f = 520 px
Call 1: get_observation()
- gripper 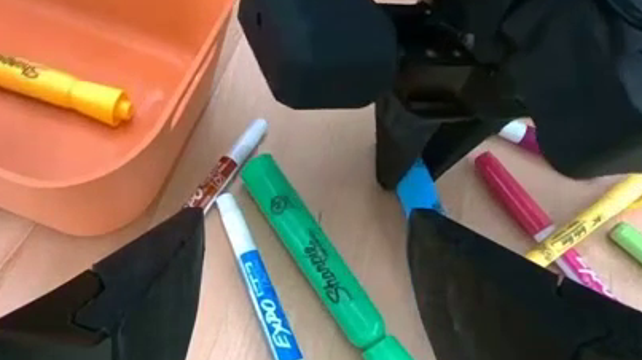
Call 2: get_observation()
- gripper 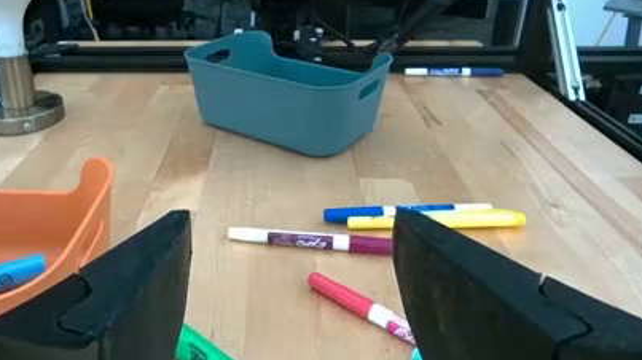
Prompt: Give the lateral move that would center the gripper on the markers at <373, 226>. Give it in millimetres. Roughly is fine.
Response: right 85

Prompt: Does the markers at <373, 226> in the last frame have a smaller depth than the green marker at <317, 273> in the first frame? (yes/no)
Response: No

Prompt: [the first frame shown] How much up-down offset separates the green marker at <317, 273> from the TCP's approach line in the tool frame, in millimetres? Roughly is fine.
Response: down 71

